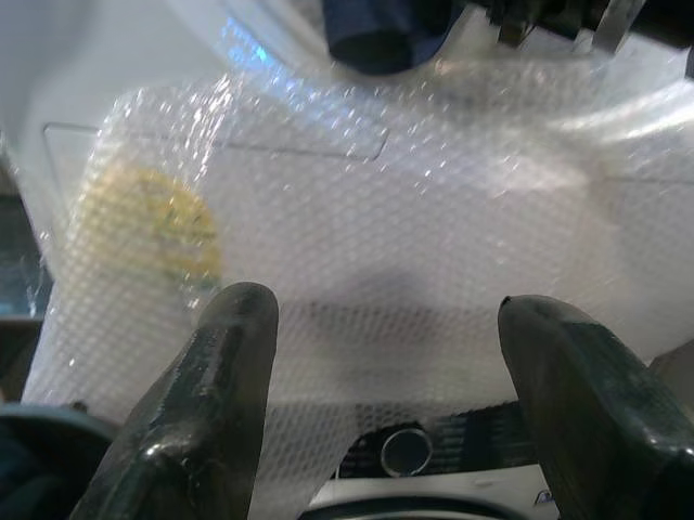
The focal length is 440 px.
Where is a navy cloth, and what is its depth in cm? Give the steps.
Pixel: (376, 37)
Edges: (326, 37), (445, 37)
Span in pixels = 445 - 326 = 119 px
Physical span ≈ 5.8 cm
Distance = focal length * physical span / span in pixels = 440 * 5.8 / 119 = 21.4 cm
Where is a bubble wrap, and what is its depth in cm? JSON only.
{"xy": [423, 195], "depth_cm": 26.0}
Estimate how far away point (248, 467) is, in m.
0.07
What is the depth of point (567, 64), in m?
0.27
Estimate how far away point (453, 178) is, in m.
0.26
